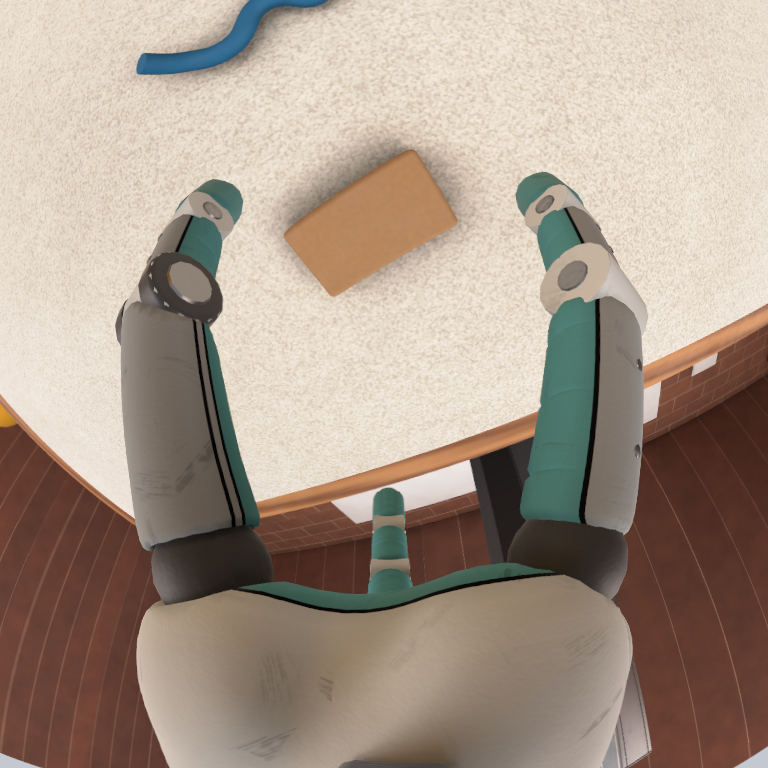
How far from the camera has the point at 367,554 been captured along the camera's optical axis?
2.075 m

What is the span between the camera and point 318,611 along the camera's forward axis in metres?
0.038

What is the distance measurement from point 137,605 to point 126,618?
116 millimetres

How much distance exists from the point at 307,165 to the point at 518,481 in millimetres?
803

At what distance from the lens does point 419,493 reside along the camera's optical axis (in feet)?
6.029

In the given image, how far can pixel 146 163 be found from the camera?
0.251m

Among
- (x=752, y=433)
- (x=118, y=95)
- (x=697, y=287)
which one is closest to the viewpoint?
(x=118, y=95)

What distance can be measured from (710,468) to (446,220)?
7.048ft

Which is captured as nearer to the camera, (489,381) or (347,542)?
(489,381)

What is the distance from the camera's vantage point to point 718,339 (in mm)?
391

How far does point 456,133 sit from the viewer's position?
257 millimetres

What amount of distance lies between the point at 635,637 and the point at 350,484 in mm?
1618

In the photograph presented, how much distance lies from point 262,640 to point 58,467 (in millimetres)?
2166

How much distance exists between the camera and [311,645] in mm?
32

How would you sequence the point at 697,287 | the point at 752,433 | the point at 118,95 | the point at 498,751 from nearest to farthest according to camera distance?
the point at 498,751 < the point at 118,95 < the point at 697,287 < the point at 752,433

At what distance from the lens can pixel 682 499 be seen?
131.8 cm

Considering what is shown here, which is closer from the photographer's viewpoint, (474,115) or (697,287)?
(474,115)

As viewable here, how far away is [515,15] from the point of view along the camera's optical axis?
173 millimetres

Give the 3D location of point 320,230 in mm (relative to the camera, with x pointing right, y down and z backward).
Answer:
(-56, -135, -284)

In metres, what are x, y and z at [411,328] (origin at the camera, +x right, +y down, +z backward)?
(0.031, -0.062, -0.387)

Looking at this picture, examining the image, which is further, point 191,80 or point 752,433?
point 752,433

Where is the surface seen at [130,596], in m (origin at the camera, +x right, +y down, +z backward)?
(-1.425, 1.195, -1.340)

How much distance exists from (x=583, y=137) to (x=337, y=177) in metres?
0.249
